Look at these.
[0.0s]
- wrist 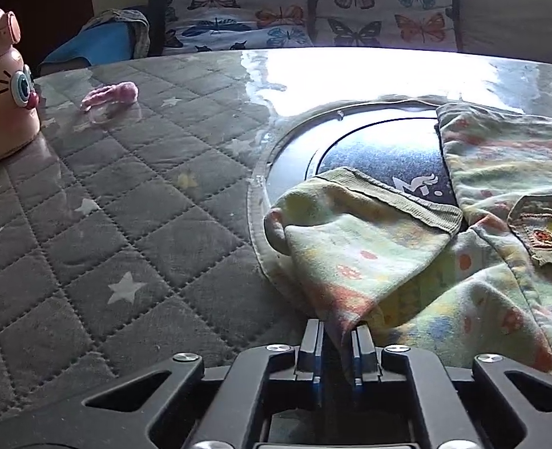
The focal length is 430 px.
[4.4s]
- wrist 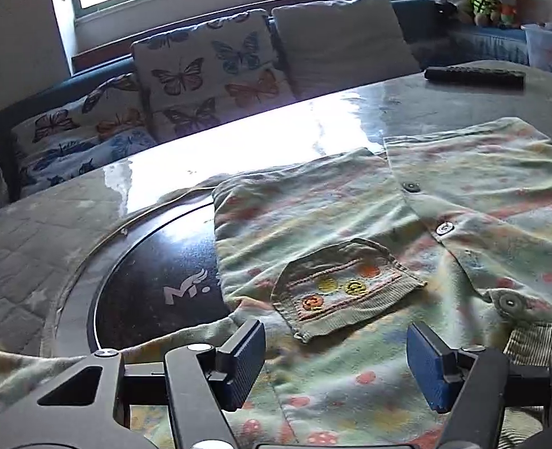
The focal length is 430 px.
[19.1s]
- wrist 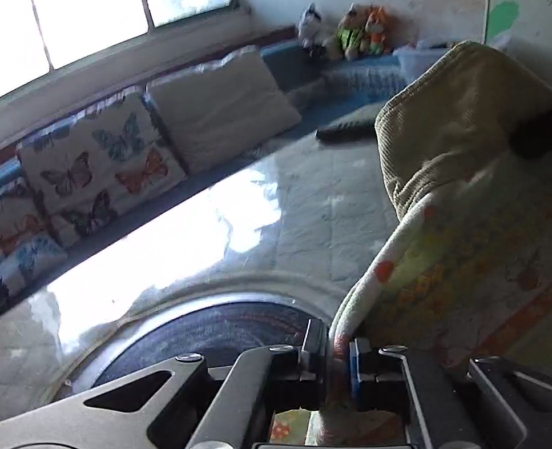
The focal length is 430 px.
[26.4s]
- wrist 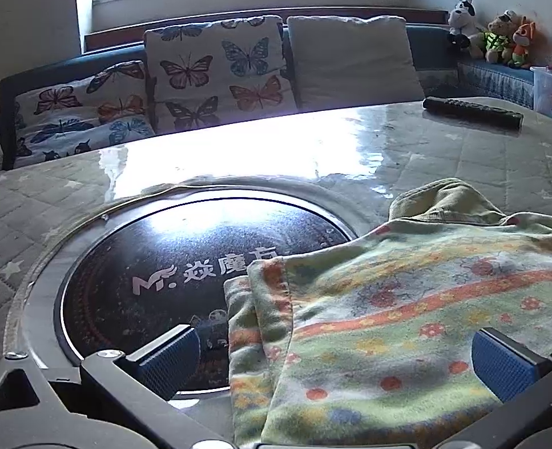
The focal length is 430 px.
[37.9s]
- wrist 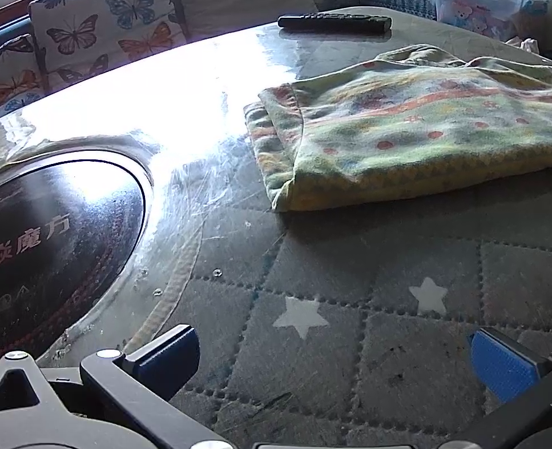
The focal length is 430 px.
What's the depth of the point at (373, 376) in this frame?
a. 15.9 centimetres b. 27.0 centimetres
a. 15.9 centimetres
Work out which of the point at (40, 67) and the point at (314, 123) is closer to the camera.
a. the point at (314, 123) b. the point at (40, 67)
a. the point at (314, 123)
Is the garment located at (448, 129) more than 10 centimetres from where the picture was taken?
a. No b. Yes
b. Yes
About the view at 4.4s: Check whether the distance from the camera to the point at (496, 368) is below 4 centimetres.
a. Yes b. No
b. No
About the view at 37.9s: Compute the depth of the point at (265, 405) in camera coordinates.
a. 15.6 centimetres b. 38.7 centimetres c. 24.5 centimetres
a. 15.6 centimetres
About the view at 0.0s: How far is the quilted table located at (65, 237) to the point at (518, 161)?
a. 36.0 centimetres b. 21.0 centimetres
a. 36.0 centimetres
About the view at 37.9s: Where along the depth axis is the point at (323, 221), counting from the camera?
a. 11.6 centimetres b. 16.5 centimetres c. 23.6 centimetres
c. 23.6 centimetres
